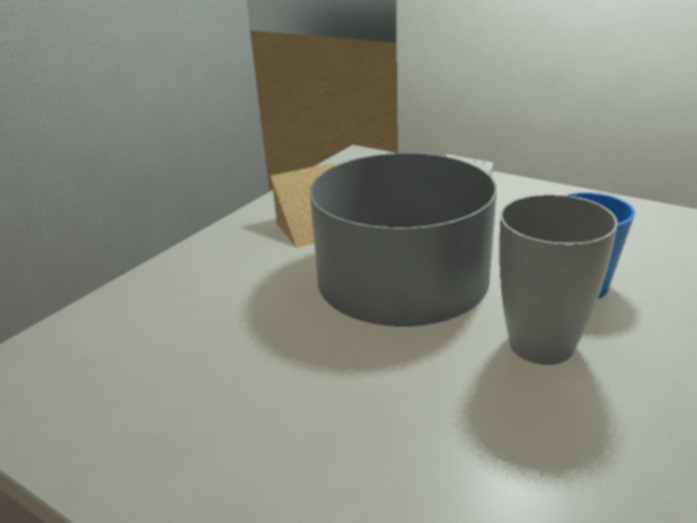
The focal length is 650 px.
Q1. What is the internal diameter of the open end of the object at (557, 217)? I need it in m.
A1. 0.09

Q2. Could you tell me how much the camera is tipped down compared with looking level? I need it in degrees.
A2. 30

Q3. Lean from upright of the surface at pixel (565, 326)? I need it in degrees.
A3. 10

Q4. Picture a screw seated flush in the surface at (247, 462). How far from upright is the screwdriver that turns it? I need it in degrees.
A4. 0

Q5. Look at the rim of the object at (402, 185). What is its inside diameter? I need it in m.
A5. 0.19

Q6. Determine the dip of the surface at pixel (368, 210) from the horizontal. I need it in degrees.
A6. 90

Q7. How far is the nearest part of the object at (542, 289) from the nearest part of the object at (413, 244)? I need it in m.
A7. 0.04

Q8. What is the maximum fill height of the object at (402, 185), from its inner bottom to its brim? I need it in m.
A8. 0.11

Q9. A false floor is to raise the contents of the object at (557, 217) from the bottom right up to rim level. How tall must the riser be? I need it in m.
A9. 0.13

